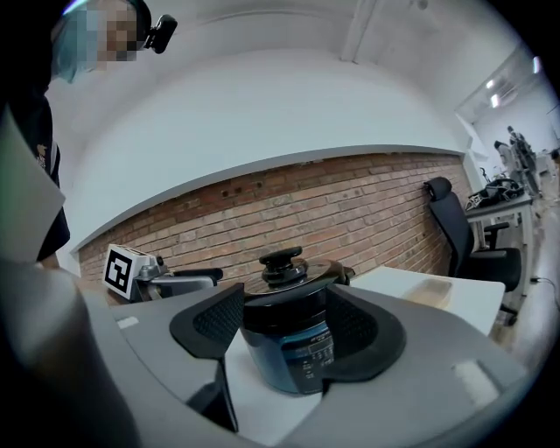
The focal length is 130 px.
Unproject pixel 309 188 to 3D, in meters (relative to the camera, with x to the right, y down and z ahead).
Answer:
(0.150, -0.181, 0.693)

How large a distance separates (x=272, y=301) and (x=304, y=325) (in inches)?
2.11

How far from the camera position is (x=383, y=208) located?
691mm

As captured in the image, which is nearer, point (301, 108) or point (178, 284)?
point (178, 284)

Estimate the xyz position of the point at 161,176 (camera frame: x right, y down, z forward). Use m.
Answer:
(-0.634, -0.242, 0.536)

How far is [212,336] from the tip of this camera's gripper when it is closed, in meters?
0.062

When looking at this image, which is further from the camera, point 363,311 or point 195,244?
point 195,244

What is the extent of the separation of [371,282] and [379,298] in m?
0.638

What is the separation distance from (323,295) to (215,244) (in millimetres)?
608

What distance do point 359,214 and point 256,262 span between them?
608 mm

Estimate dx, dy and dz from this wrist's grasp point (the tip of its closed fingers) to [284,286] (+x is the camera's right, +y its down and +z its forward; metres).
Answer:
(0.012, 0.051, 0.094)

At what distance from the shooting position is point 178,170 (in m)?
0.543

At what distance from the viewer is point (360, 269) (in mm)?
630

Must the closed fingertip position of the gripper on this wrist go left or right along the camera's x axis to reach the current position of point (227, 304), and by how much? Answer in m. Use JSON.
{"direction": "left", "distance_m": 0.027}

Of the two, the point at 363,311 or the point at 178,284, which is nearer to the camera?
the point at 363,311

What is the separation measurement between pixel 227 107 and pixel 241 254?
86.2 centimetres

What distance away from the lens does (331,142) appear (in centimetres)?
59.4

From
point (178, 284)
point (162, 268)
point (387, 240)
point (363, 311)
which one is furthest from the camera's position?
point (387, 240)

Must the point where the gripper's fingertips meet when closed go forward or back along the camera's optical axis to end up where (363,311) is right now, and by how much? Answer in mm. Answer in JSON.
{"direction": "back", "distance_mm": 56}

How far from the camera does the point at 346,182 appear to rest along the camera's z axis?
707mm

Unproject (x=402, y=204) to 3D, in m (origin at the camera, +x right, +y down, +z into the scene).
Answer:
(0.818, -0.119, 0.702)

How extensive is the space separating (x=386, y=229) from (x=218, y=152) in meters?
1.014

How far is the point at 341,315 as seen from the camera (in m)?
0.067

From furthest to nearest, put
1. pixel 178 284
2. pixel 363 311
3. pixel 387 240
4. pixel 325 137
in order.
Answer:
1. pixel 387 240
2. pixel 325 137
3. pixel 178 284
4. pixel 363 311

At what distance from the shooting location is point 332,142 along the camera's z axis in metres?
0.595

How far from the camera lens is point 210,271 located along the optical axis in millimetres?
190

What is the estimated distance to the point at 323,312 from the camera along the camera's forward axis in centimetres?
15.7
